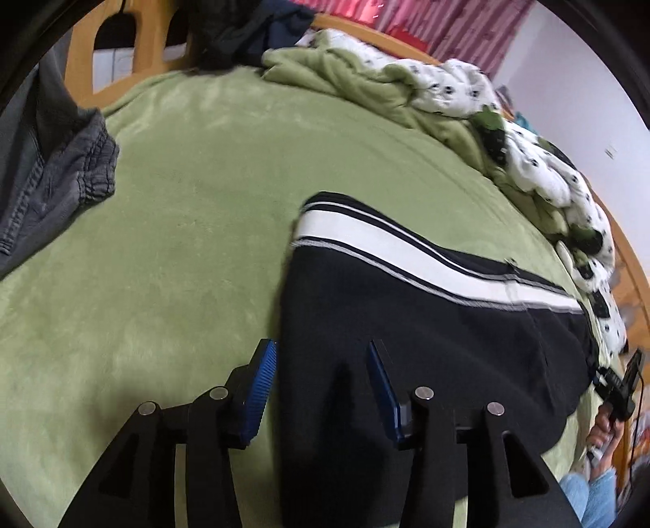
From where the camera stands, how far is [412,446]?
0.064m

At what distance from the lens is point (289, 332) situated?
146 millimetres

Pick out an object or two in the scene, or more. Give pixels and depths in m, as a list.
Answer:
- black pants (427, 345): 0.171 m

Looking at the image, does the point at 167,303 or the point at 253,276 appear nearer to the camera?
the point at 167,303

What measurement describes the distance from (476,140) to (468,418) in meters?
0.814

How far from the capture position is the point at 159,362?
128 millimetres

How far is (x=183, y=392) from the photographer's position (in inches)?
4.88

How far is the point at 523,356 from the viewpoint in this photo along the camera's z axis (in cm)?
19.0

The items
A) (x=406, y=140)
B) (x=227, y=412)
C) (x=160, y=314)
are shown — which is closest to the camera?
(x=227, y=412)

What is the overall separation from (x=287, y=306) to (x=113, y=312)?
0.421 ft

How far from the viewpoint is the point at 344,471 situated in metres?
0.105

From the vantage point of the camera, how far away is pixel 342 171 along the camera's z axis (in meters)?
0.311

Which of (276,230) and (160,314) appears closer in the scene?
(160,314)

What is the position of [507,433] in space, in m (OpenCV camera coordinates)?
(0.059, 0.047, 0.051)

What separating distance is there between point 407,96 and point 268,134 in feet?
1.585

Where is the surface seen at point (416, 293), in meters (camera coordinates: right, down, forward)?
(0.075, 0.009, 0.189)

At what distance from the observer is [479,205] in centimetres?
43.9

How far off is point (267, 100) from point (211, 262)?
42.7 centimetres
